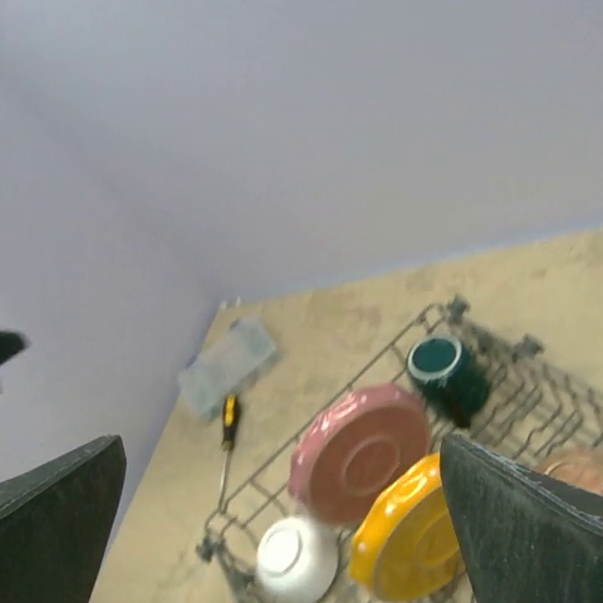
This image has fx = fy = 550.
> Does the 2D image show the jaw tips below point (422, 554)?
no
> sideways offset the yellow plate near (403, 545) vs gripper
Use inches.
right 4.4 inches
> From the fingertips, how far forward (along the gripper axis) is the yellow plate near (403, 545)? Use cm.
13.9 centimeters
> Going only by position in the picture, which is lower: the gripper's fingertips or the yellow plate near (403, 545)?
the yellow plate near (403, 545)
